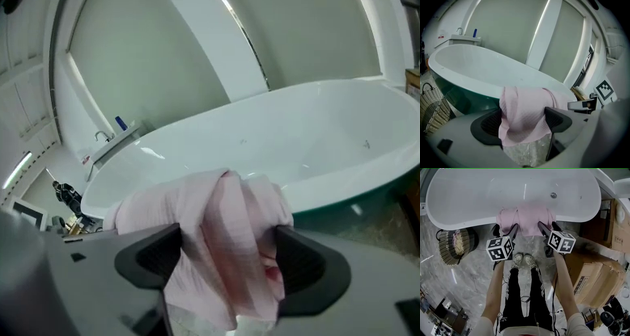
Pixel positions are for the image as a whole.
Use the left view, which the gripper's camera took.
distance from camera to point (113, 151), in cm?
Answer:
82.8
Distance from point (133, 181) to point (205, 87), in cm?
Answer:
78.4
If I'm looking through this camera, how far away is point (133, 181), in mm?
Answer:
735
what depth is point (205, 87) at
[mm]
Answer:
745
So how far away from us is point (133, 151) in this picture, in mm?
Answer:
790
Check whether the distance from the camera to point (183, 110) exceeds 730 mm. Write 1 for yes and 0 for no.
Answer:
1
